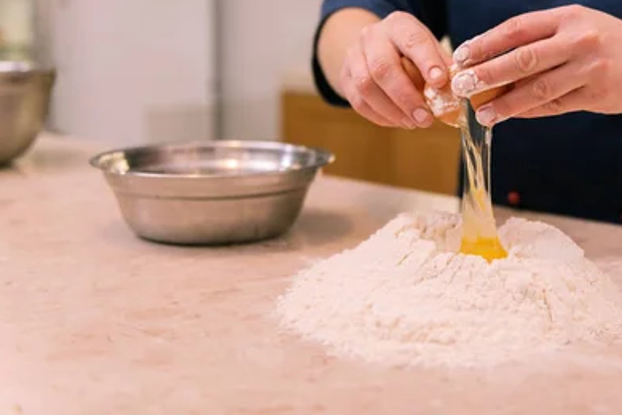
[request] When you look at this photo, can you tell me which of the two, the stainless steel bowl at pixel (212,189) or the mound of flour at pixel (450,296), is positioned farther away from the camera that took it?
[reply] stainless steel bowl
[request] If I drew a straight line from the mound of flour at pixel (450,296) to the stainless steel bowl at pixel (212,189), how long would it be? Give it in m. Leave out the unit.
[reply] 0.298
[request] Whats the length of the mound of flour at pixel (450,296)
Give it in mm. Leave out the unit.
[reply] 261
